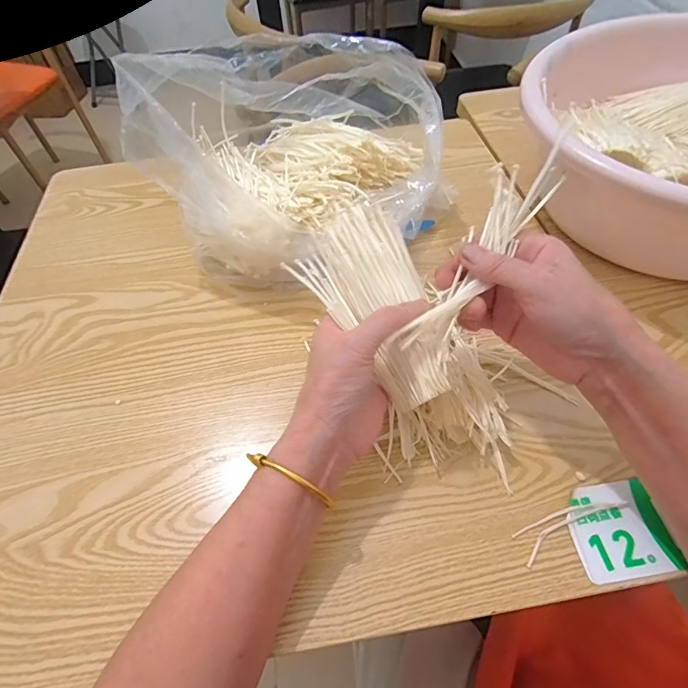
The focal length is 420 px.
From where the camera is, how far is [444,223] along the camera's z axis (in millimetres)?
474

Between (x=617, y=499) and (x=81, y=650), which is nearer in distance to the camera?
(x=81, y=650)

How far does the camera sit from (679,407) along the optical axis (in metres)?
0.23

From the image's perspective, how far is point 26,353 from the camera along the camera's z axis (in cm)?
39.9

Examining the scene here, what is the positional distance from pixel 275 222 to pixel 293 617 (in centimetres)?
31.7

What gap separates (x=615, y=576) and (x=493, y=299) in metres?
0.20

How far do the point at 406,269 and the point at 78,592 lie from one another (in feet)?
1.02

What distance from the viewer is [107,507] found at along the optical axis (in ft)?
1.03

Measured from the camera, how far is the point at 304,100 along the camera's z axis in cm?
44.8

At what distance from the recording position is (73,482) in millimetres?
324

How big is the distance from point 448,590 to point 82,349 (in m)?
0.38

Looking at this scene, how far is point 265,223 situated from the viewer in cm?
39.2

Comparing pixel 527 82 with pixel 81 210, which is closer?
pixel 527 82

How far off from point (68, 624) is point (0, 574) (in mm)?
64

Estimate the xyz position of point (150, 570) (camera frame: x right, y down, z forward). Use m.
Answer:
(-0.132, 0.155, 0.287)

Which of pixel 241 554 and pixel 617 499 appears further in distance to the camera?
pixel 617 499

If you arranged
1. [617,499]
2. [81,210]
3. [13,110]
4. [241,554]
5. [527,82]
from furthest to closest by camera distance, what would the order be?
1. [13,110]
2. [81,210]
3. [527,82]
4. [617,499]
5. [241,554]

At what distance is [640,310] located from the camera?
1.304ft

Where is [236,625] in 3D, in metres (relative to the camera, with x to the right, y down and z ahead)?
(-0.056, 0.145, 0.216)

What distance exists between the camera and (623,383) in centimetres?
24.3

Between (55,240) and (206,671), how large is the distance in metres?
0.48

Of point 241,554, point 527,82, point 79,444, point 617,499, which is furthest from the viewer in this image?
point 527,82

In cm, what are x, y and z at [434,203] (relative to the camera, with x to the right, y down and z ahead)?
(10.2, -15.8, 47.0)
